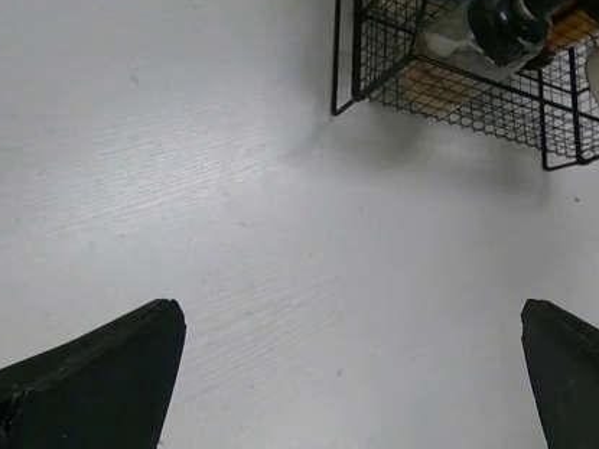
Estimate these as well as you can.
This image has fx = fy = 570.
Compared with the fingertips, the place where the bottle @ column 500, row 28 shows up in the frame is higher.
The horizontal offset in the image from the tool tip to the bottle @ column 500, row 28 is 3.5 in right.
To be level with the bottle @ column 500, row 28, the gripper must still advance 10.3 in.
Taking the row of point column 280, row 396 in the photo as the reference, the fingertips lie above it.
